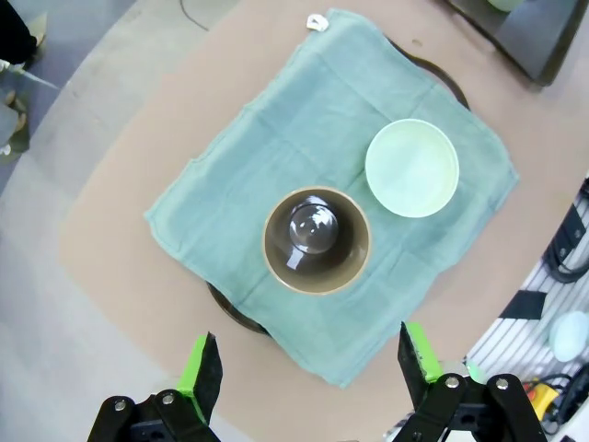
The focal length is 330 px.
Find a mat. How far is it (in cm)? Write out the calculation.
Location: (240, 184)
Endpoints: (240, 112), (432, 283)
Span in the image = √((432 − 240)² + (283 − 112)²) = 257 px
Real span ≈ 32.9 cm
Depth = focal length × real span ÷ span in the image = 330 × 32.9 ÷ 257 = 42.2 cm
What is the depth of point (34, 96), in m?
1.357
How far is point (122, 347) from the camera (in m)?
1.315
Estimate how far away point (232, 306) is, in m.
0.399
